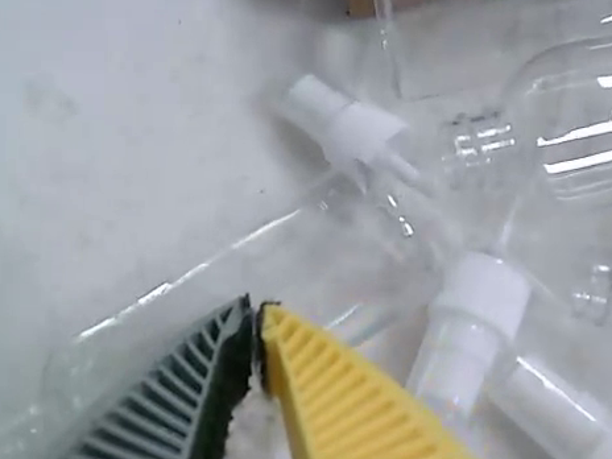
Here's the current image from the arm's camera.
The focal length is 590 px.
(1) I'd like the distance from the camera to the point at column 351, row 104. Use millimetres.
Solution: 179 millimetres
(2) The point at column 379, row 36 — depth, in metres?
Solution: 0.196 metres
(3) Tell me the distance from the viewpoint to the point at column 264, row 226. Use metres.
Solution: 0.178 metres
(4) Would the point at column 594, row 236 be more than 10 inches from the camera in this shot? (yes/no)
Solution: no
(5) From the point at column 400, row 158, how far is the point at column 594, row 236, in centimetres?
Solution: 5.6 centimetres
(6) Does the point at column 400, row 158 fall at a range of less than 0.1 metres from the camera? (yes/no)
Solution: no
